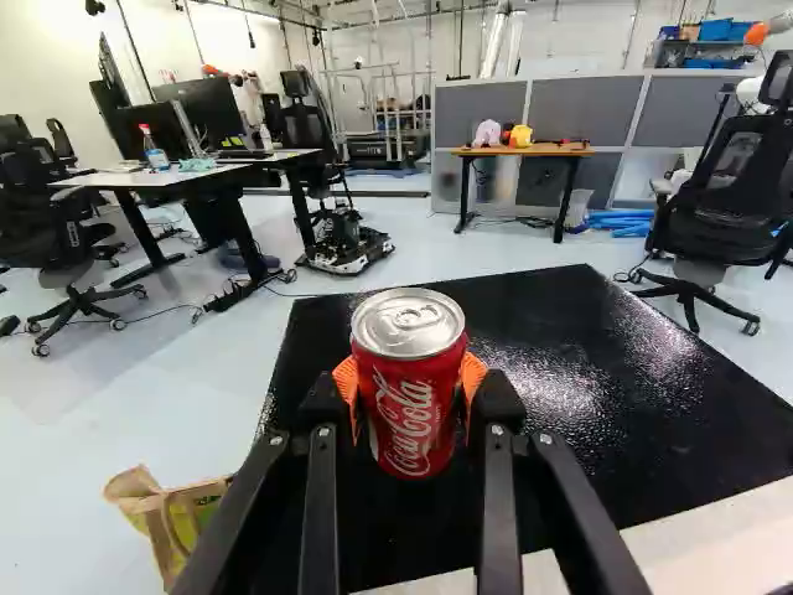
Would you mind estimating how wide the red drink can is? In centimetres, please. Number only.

5.0

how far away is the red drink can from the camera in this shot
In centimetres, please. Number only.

15.1

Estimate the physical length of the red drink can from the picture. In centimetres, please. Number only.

11.6

